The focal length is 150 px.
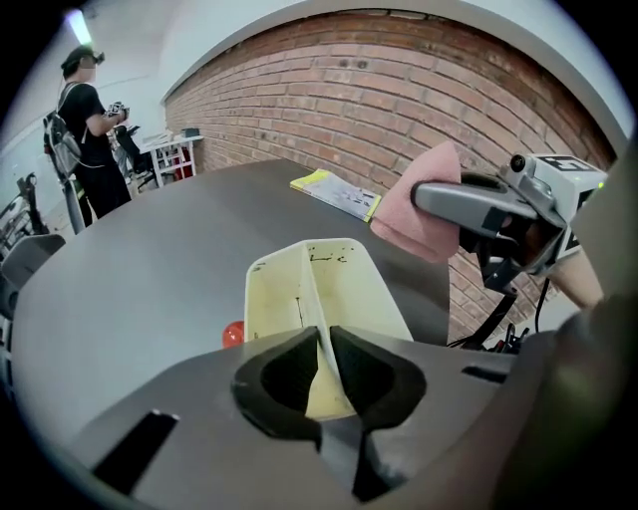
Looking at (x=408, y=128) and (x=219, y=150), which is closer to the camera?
(x=408, y=128)

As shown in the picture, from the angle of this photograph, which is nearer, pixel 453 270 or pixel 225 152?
pixel 453 270

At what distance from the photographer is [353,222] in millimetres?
382

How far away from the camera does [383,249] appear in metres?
0.332

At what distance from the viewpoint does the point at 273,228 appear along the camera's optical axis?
0.300 m

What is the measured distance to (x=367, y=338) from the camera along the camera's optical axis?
0.265 feet

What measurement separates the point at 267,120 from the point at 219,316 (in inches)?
35.50

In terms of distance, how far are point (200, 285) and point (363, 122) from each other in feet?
2.082

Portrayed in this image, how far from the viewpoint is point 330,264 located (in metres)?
0.147

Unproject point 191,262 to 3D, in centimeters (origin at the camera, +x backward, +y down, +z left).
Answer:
(-20.3, 1.6, 21.0)

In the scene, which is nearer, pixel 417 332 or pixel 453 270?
pixel 417 332

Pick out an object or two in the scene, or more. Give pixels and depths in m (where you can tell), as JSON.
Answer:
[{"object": "box", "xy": [298, 290]}, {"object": "cloth", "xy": [407, 217], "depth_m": 0.122}]

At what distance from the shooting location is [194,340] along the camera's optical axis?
0.442 feet

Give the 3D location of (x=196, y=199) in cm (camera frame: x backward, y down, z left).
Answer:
(-31.8, -13.9, 32.3)

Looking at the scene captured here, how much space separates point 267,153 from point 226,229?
688 mm

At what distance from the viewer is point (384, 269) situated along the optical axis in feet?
0.947

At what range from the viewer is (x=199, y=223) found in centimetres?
26.5

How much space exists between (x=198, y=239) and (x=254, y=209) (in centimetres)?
14.2
